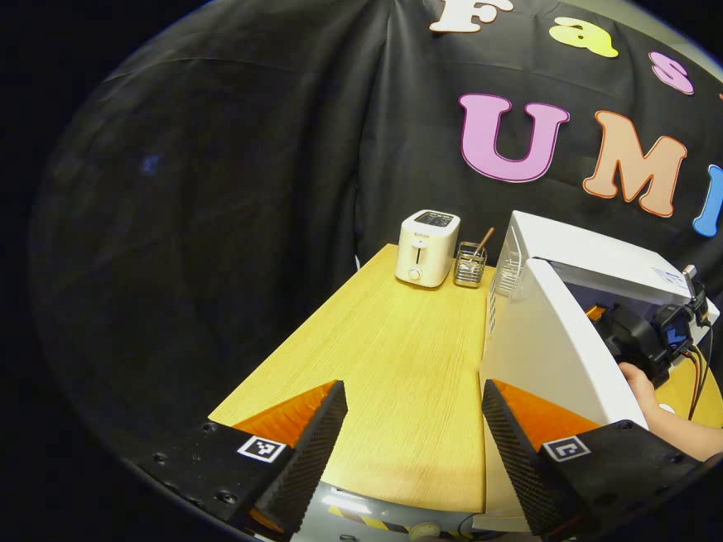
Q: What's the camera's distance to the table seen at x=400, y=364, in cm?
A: 39.4 centimetres
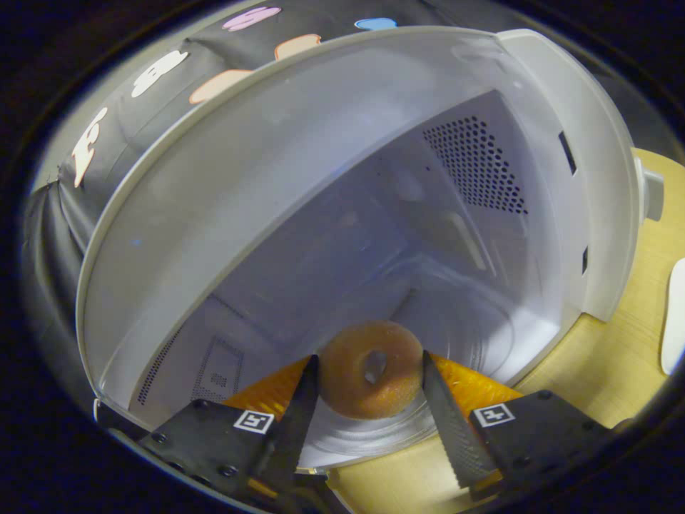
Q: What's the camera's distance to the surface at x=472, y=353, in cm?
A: 14.1 centimetres
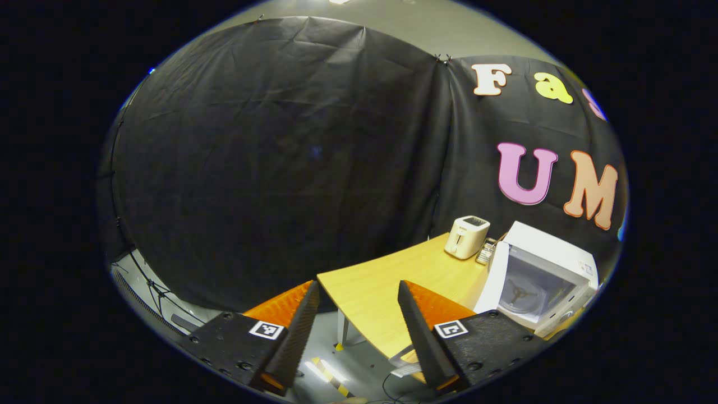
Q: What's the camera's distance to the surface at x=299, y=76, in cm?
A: 45.6 centimetres
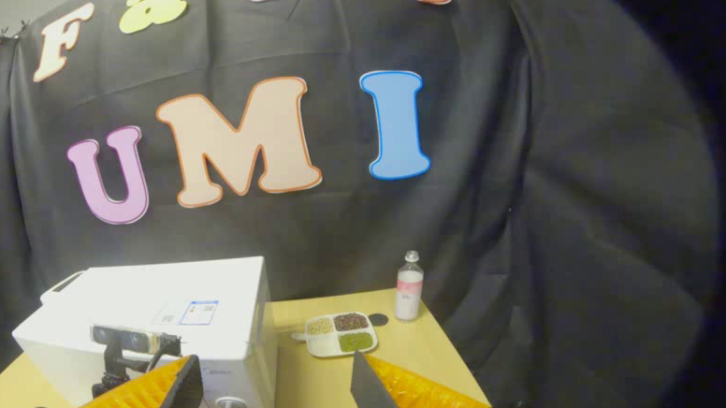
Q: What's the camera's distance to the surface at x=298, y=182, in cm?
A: 68.0 centimetres
